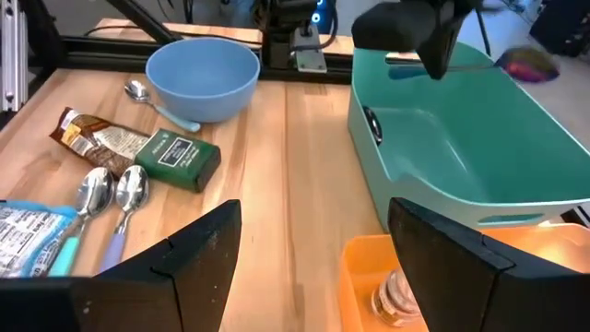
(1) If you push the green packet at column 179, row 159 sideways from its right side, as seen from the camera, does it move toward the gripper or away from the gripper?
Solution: away from the gripper
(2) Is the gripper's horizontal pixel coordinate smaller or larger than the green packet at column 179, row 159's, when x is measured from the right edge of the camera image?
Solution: smaller
